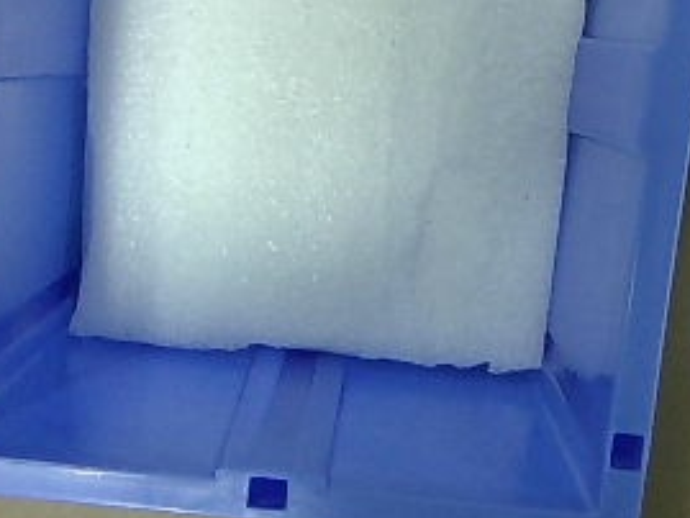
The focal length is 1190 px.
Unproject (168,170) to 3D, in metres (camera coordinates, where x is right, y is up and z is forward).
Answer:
(-0.061, 0.031, 0.414)

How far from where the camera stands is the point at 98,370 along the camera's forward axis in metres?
0.397

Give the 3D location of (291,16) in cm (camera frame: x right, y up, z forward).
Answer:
(-1.8, 8.3, 40.5)

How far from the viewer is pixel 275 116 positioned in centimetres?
41.0

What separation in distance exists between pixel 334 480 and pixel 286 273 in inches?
4.22

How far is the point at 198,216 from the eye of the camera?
0.416 metres

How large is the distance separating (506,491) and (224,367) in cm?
11.8

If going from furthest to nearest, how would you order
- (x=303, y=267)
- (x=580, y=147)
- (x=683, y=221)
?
1. (x=683, y=221)
2. (x=303, y=267)
3. (x=580, y=147)

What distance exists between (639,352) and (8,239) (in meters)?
0.187

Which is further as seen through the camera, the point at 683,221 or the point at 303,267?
the point at 683,221

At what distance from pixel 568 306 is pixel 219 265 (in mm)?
122

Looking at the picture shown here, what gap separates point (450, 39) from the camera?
40.5 centimetres

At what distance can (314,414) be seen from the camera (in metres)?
0.375

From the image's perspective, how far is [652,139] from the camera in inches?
11.98

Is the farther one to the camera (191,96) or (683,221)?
(683,221)

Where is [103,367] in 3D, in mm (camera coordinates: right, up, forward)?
(-79, -36, 400)

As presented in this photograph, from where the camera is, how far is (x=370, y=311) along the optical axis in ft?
1.382

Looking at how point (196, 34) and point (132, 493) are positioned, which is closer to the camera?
point (132, 493)

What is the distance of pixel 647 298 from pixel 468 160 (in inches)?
4.58

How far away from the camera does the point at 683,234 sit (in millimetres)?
448

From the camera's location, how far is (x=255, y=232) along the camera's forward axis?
0.417 metres

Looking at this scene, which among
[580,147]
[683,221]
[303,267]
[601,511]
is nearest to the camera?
[601,511]

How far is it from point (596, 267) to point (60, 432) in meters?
0.163
